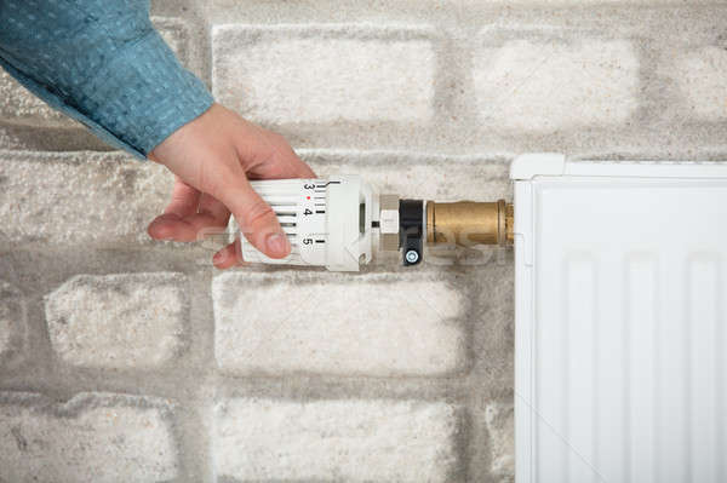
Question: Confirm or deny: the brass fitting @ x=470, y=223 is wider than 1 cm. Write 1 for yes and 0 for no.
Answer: 1

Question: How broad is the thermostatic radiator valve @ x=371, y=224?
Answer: approx. 4.4 cm

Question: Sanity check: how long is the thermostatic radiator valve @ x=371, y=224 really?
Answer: approx. 15.2 cm

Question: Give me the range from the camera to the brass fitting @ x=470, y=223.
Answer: approx. 42.7 cm

